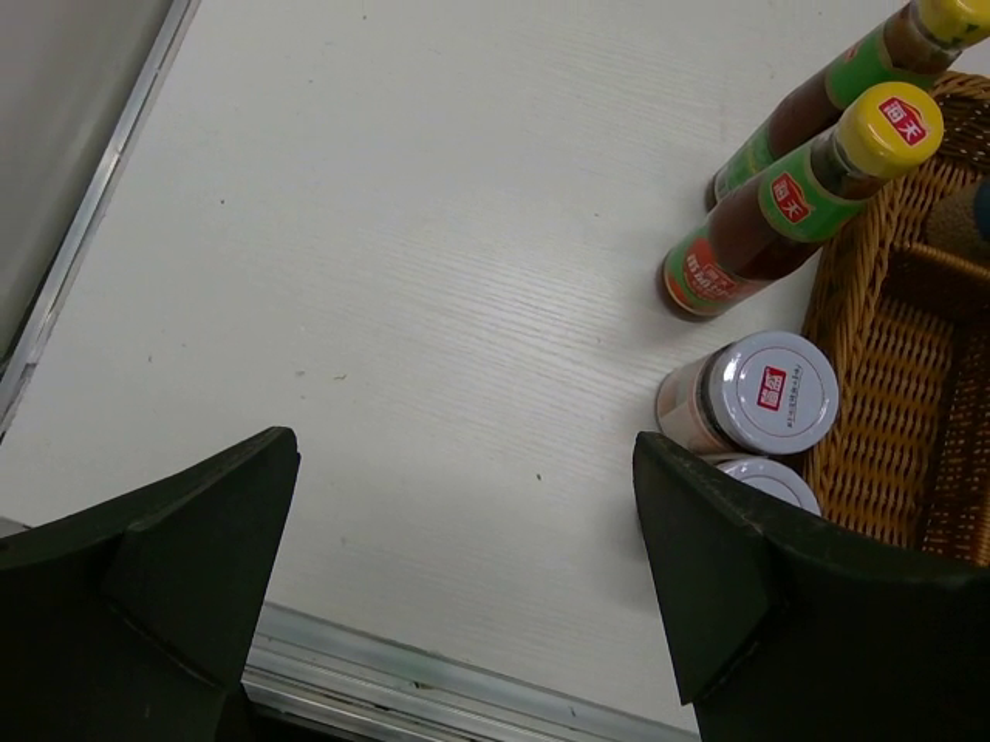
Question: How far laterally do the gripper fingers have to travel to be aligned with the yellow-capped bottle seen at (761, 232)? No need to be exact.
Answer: right 13 cm

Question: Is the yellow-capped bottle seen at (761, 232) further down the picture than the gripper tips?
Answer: no

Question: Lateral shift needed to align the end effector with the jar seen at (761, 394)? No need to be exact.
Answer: right 14 cm

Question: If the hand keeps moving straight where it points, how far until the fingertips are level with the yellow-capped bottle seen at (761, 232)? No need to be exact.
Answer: approximately 15 cm

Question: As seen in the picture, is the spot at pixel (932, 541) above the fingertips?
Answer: no

